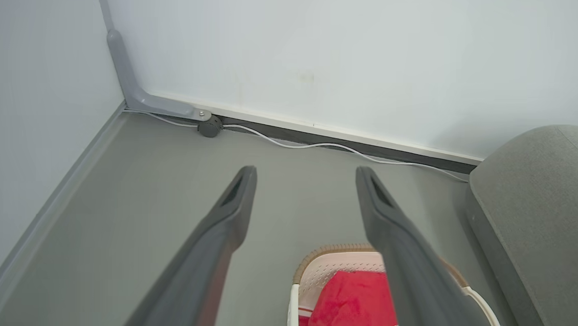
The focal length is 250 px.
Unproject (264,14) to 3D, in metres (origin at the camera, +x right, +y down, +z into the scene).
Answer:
(-0.044, -0.265, 0.443)

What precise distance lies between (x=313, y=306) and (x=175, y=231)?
0.267m

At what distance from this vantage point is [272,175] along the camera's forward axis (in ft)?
1.881

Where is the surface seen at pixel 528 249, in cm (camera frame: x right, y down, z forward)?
(41.5, 15.0, 40.8)

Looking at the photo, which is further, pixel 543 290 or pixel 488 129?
pixel 488 129

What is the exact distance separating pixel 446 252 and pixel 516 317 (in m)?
0.157

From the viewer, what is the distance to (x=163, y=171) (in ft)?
1.706

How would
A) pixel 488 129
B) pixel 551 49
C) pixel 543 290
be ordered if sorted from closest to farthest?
pixel 543 290, pixel 551 49, pixel 488 129

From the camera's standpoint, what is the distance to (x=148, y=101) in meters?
0.542

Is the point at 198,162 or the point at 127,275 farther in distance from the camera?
the point at 198,162

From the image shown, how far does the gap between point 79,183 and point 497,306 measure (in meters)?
0.838

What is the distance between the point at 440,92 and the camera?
547mm

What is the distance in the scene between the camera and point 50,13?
12.45 inches

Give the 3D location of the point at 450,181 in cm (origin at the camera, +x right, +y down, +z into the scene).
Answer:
(45.5, 5.1, 69.2)

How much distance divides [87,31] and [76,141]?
0.585 ft

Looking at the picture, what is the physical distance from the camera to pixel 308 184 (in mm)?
579

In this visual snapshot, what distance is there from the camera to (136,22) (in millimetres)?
456

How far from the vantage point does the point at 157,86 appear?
0.558 meters

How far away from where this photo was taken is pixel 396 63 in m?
0.501

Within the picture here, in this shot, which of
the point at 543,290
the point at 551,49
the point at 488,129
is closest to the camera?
the point at 543,290

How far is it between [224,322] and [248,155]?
1.110ft

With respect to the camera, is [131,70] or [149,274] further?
[131,70]

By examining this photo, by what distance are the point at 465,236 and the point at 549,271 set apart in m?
0.201
